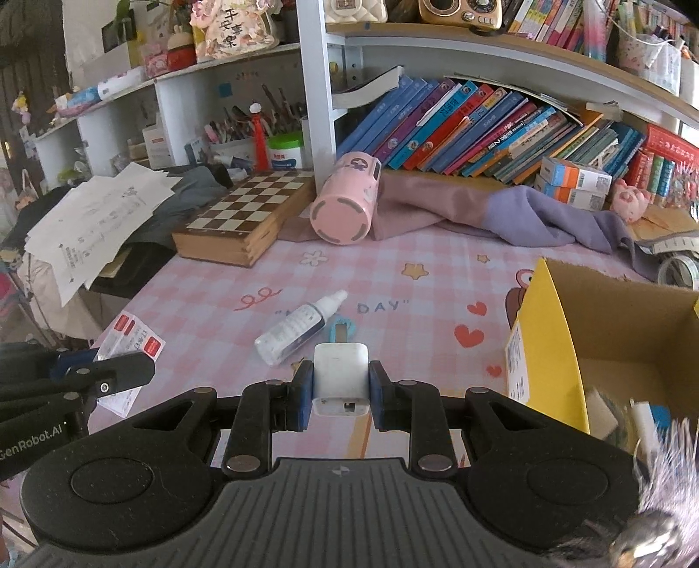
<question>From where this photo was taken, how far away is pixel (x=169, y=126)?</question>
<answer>26.1 in</answer>
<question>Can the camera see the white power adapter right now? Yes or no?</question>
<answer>yes</answer>
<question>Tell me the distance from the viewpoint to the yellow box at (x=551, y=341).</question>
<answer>7.8 in</answer>
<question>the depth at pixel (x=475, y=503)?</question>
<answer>1.7 in</answer>
